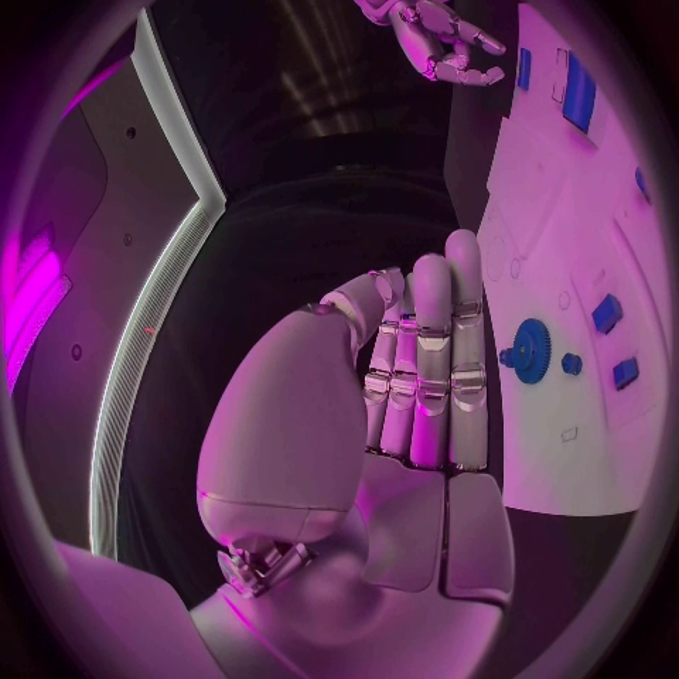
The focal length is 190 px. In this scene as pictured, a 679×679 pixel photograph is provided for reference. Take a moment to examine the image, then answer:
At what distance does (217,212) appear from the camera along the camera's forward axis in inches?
49.12

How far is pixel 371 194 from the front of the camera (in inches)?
33.07

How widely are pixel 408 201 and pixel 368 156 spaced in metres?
0.43

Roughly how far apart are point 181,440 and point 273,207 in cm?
112.5

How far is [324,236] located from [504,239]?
70.6 cm

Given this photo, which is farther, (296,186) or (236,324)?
(296,186)

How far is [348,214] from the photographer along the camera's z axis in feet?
2.68

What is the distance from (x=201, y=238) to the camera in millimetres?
1167

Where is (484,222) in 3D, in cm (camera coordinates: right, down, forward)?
(27.7, -18.4, 28.2)

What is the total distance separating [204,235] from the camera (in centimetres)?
118.1

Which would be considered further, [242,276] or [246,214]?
[246,214]

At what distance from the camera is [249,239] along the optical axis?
95.8cm

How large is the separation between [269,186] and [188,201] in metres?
0.70

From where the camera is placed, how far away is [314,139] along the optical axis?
953 mm

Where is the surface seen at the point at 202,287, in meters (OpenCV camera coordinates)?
(-0.813, -0.248, 0.925)

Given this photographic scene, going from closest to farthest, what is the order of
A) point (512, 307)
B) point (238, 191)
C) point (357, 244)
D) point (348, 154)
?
point (512, 307)
point (357, 244)
point (348, 154)
point (238, 191)

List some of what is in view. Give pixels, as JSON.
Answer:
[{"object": "gear", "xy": [531, 351]}]

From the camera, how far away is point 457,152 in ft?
1.30
